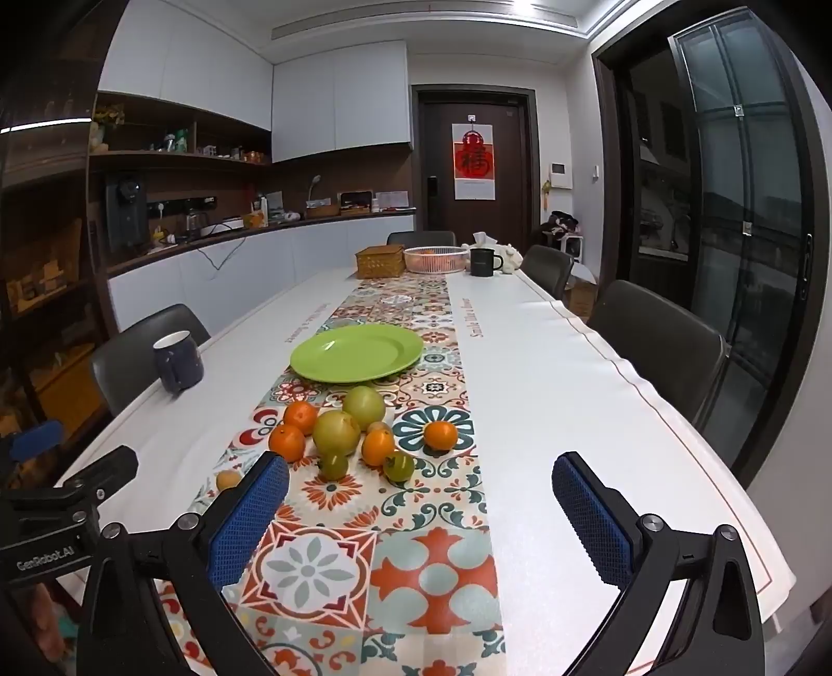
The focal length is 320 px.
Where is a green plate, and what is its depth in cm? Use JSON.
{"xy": [368, 350], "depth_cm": 54.2}
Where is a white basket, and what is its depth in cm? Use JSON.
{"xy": [420, 259], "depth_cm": 114.6}
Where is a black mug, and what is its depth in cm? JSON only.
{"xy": [180, 369], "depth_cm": 42.7}
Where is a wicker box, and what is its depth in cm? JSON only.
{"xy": [377, 261], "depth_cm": 110.3}
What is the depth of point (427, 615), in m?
0.16
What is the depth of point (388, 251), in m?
1.12
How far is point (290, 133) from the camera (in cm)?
172.5
